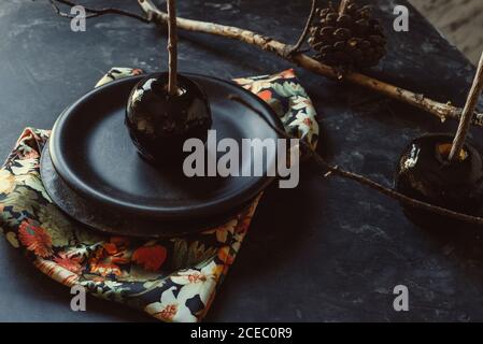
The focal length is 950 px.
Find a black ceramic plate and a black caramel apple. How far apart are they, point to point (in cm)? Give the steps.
Black ceramic plate: pixel (133, 177), depth ≈ 85.3 cm
Black caramel apple: pixel (166, 117), depth ≈ 83.2 cm
Gap across the image ≈ 6.1 cm
Depth gap = 85.3 − 83.2 = 2.1 cm
Straight-line distance = √(gap across the image² + depth gap²) = √(6.1² + 2.1²) = 6.5 cm
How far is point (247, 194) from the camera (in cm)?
82.6
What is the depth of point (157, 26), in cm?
113.9
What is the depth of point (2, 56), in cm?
105.9
